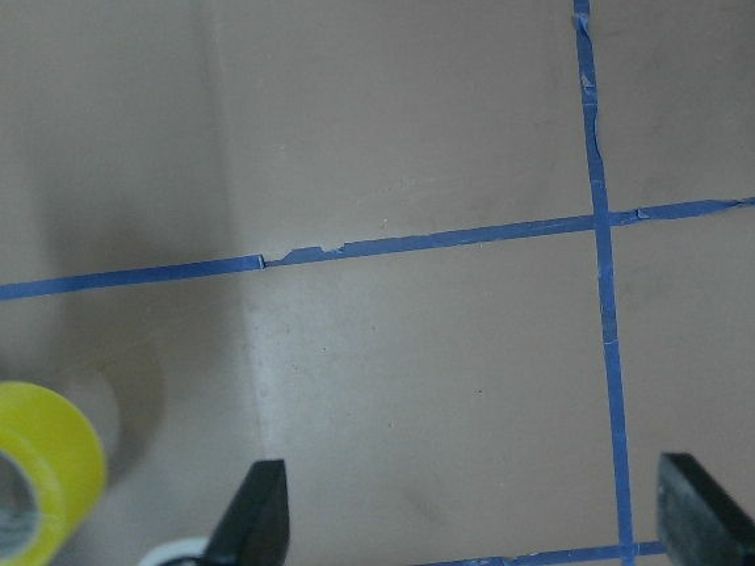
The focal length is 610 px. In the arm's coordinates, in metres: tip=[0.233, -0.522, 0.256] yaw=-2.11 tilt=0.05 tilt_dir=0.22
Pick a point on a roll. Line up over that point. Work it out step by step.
Roll: pixel (54, 473)
Spot straight below the gripper: (454, 314)
Offset right in the picture ~ -0.224 m
Offset up in the picture ~ -0.072 m
Picture right, in the arm's axes = (cos(yaw), sin(yaw)) = (cos(-2.11), sin(-2.11)) = (-0.513, -0.858)
Picture up, in the arm's axes = (-sin(yaw), cos(yaw)) = (0.858, -0.513)
Move = offset right * picture right + offset up * picture up = -0.224 * (-0.513, -0.858) + (-0.072) * (0.858, -0.513) = (0.053, 0.229) m
Goal = tip + move = (0.233, -0.522) + (0.053, 0.229) = (0.286, -0.293) m
Distance to move = sqrt(0.053**2 + 0.229**2) = 0.235 m
Lined up before moving (within 0.02 m)? 0.235 >= 0.02, so no
